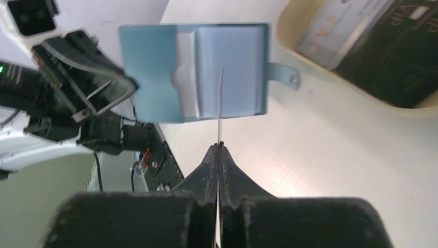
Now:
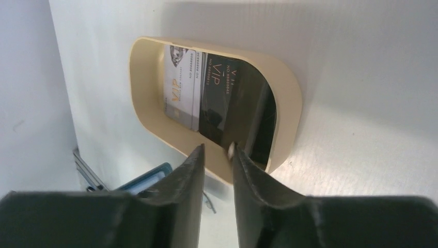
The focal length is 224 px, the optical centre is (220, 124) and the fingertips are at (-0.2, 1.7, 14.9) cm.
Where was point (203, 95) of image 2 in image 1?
[367, 33]
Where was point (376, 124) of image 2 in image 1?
out of view
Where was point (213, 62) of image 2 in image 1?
[404, 2]
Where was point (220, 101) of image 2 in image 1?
[388, 41]
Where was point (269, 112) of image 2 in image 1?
out of view
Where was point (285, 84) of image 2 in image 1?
out of view
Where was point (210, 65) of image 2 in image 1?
[398, 5]
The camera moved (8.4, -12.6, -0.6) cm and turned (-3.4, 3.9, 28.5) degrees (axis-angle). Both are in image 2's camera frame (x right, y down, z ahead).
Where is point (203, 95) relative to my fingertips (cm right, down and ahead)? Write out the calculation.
In image 1: (367, 33)
Lens distortion: small
Corrected for the turn = (367, 33) rotated by (3.4, -3.9, -28.5) degrees = (288, -35)
Disparity in y = -35 − 95 = -130 px
Pixels from centre = -35 − 124 = -159 px
Depth = (focal length × move down − pixels from centre × move ahead) / disparity = (224 × (-12.6) − (-159) × (-0.6)) / (-130) = (-2822.4 − 95.4) / (-130) = -2917.8 / (-130) = 22.4 cm
Right of the camera = (x − centre x) × depth / focal length = (203 − 220) × 22.4 / 224 = -1.7 cm
Down from the camera = (y − centre y) × depth / focal length = (95 − 124) × 22.4 / 224 = -2.9 cm
Offset = (right, down, depth) − fingertips = (-1.7, -2.9, 22.4) − (-0.2, 1.7, 14.9) = (-1.5, -4.6, 7.5) cm
If I closed now, would that point be between the fingertips? no
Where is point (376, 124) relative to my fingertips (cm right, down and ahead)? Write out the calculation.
In image 1: out of view, so can't triangulate
Depth ≈ 13.6 cm
Right of the camera = (x − centre x) × depth / focal length = (376 − 220) × 13.6 / 224 = 9.5 cm
Down from the camera = (y − centre y) × depth / focal length = (124 − 124) × 13.6 / 224 = 0.0 cm
Offset = (right, down, depth) − fingertips = (9.5, 0.0, 13.6) − (-0.2, 1.7, 14.9) = (9.7, -1.7, -1.3) cm
If I closed now, would that point be between the fingertips? no
